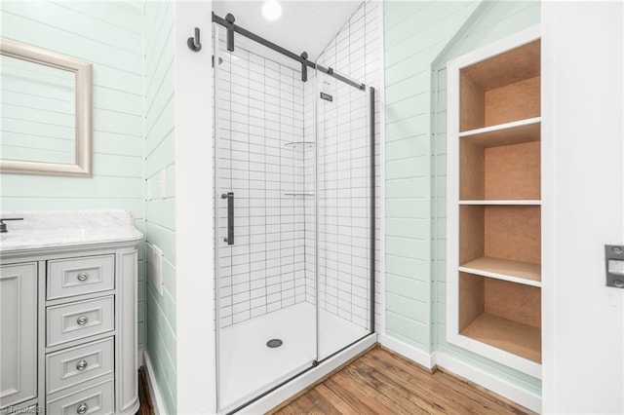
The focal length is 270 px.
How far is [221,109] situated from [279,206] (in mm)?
980

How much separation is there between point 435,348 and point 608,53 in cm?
169

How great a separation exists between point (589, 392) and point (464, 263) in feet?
2.64

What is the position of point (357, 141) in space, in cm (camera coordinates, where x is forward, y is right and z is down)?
(220, 37, -53)

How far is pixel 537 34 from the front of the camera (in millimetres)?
1307

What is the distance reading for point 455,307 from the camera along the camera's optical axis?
1657 millimetres

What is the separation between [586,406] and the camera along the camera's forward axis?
931 mm

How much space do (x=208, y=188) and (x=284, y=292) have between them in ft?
5.89

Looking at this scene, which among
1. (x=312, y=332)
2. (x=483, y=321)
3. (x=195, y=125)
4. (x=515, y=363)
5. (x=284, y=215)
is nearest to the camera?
(x=195, y=125)

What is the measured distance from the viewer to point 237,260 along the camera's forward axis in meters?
2.35

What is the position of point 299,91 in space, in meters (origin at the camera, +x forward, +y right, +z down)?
(2.75, -0.12, -1.18)

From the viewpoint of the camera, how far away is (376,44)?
2035 mm

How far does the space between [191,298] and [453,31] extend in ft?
6.50

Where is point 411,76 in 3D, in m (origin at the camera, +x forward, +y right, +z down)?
(1.81, 0.66, -0.87)

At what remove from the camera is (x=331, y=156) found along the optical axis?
2412 mm

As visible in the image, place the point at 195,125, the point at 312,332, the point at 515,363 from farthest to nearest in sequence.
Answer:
the point at 312,332, the point at 515,363, the point at 195,125

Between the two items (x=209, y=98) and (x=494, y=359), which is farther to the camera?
(x=494, y=359)

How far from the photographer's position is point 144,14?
72.3 inches

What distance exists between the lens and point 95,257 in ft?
4.02

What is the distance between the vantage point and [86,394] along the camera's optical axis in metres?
1.23

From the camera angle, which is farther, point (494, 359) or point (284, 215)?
point (284, 215)

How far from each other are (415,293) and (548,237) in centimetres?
96

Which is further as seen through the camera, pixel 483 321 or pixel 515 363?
pixel 483 321
